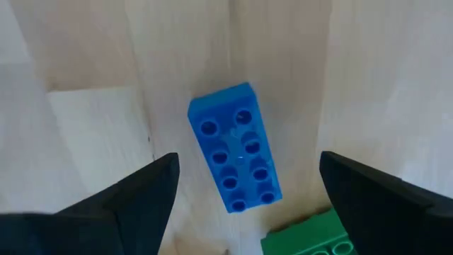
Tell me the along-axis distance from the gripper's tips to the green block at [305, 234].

Around 2.1cm to go.

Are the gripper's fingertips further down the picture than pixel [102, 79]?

Yes.

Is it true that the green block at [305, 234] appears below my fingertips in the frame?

Yes.

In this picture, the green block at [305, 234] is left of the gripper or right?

Right.

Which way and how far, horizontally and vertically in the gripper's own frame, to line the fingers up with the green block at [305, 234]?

It's 4.3cm to the right and 6.6cm down.

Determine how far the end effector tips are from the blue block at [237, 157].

Looks like 0.6cm.

